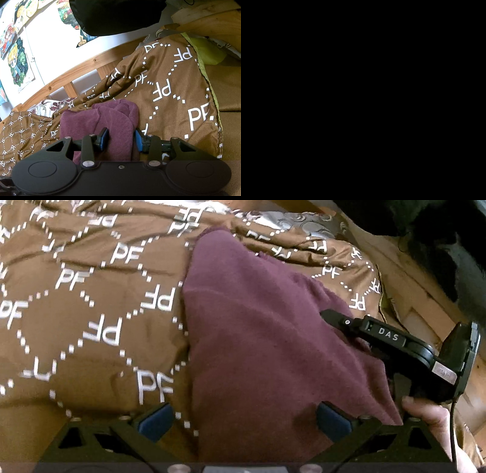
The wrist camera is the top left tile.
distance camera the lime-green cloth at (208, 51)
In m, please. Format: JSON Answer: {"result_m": 0.146}
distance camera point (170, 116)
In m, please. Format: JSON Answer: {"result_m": 0.120}
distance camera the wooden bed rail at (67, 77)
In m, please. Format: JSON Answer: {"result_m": 0.468}
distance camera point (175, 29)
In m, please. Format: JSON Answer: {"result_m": 0.335}
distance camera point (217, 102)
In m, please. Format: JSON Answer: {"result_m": 0.082}
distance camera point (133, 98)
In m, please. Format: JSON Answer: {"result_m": 0.201}
